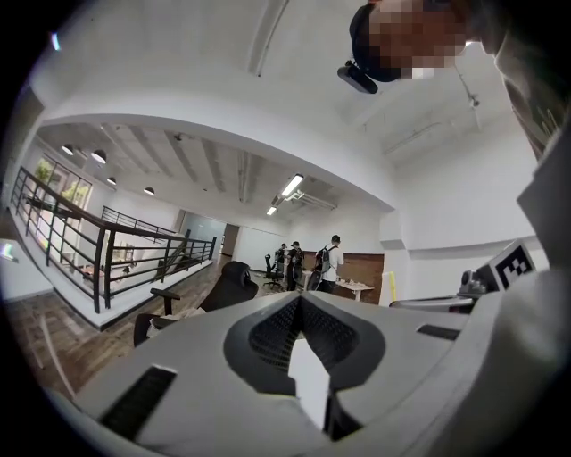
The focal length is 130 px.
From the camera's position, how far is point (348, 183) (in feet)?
4.80

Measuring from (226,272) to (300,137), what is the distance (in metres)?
1.46

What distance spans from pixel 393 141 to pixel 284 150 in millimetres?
1921

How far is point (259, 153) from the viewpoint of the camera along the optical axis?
4.076ft

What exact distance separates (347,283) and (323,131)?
241.3 cm

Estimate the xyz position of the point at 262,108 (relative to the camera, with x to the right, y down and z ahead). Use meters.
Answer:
(-0.307, -1.262, 1.156)

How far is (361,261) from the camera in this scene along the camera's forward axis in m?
2.43

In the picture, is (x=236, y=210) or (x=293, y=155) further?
(x=236, y=210)

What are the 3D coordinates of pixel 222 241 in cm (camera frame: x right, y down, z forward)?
(-281.2, 63.6, 513.2)

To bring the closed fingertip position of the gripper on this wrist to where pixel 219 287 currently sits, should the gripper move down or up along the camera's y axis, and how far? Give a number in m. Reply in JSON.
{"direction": "down", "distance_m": 0.431}

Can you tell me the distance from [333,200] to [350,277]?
2.16 metres

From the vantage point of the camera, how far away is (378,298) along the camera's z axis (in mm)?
1865

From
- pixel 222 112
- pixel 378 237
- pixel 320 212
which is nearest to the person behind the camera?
pixel 222 112

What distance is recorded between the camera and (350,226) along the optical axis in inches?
116.25

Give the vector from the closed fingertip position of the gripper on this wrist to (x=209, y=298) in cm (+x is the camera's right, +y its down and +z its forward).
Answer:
(-64.0, 50.7, 75.8)

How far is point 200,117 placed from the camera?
0.91 m

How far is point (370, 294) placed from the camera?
202.9 centimetres

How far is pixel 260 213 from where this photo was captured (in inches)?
217.89

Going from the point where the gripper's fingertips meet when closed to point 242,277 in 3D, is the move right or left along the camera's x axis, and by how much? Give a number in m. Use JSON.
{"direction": "left", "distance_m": 0.341}

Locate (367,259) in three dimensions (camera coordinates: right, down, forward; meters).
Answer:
(1.441, 0.637, 2.328)

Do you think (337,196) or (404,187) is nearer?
(404,187)

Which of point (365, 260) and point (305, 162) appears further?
point (365, 260)

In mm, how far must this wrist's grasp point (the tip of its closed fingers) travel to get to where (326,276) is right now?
2325

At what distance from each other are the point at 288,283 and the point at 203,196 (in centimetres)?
473.6

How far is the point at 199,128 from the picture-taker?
0.95 metres

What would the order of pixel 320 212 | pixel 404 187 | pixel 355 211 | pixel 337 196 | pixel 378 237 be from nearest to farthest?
pixel 404 187 < pixel 378 237 < pixel 355 211 < pixel 337 196 < pixel 320 212

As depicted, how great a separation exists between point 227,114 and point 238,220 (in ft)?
15.12
